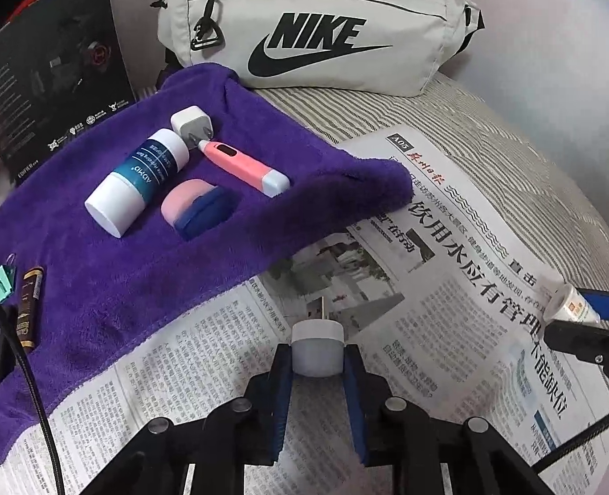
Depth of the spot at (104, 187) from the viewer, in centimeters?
13.3 centimeters
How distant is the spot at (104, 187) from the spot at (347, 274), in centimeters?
15.7 centimeters
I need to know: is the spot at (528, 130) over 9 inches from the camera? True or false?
true
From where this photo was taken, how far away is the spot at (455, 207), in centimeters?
17.4 centimeters
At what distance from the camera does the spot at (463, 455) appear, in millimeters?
51 millimeters
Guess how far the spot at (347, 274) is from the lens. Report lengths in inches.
5.8 inches
